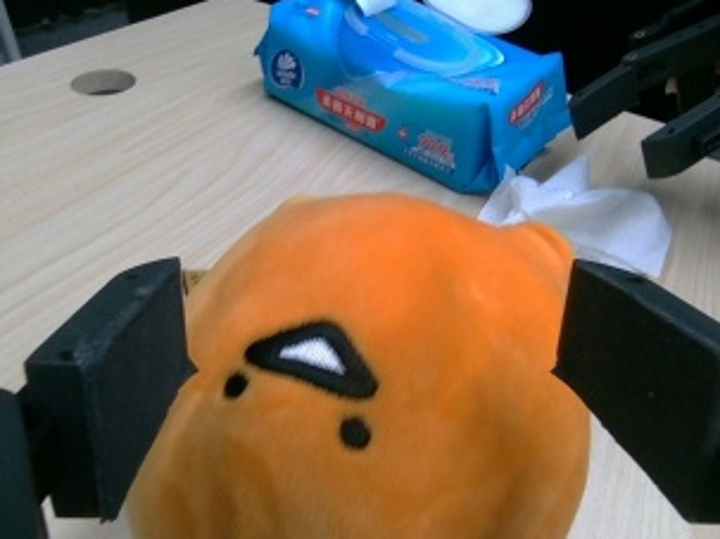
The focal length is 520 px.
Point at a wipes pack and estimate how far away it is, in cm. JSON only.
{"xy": [407, 81], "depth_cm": 31.8}
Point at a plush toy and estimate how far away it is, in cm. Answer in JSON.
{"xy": [383, 278], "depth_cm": 11.8}
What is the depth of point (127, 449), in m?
0.073
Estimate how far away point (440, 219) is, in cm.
14.4
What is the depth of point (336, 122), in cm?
36.4
